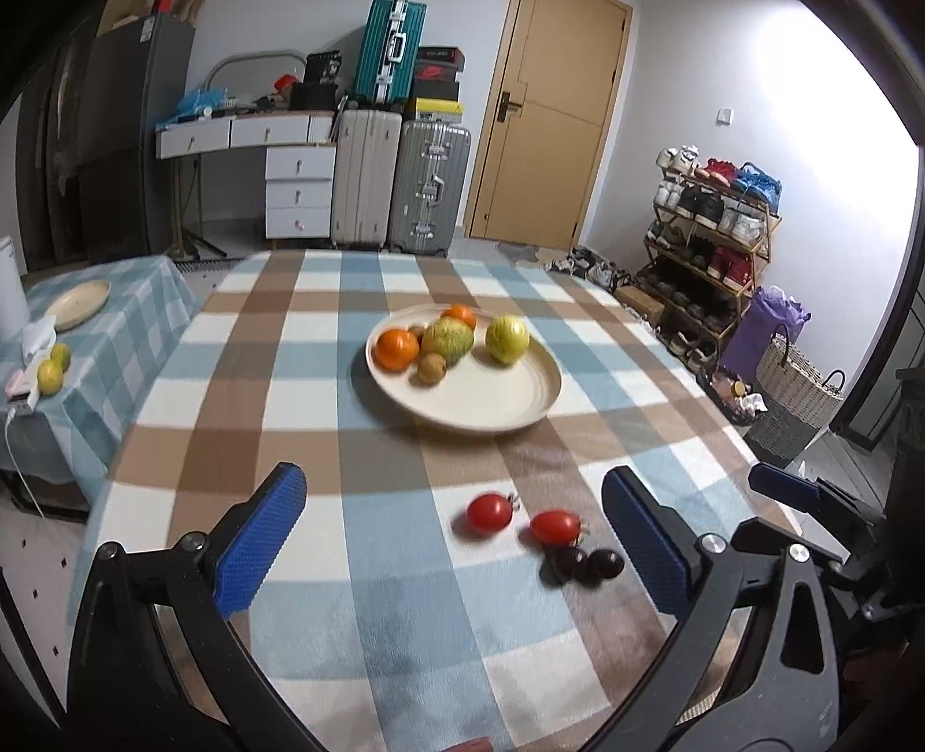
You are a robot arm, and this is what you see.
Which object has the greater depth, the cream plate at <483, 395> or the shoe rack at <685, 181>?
the shoe rack
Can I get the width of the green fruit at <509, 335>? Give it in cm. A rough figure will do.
5cm
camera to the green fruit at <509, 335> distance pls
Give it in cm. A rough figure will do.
37cm
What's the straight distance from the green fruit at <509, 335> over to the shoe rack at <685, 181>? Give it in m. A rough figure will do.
1.74m
